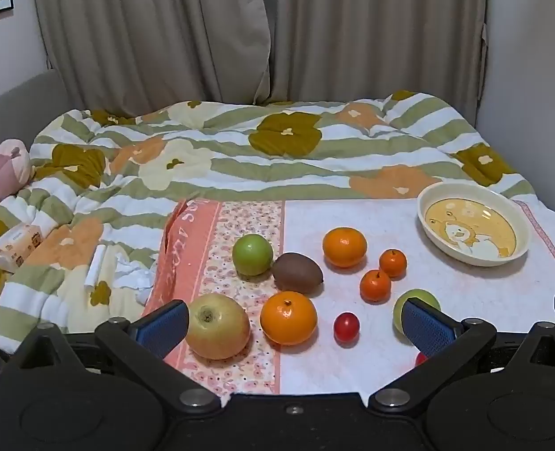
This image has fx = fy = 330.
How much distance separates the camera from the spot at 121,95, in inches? 57.6 inches
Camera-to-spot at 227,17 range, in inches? 44.8 inches
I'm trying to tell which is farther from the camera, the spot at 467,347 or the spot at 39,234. The spot at 39,234
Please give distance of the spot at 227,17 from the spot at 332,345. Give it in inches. 50.3 inches
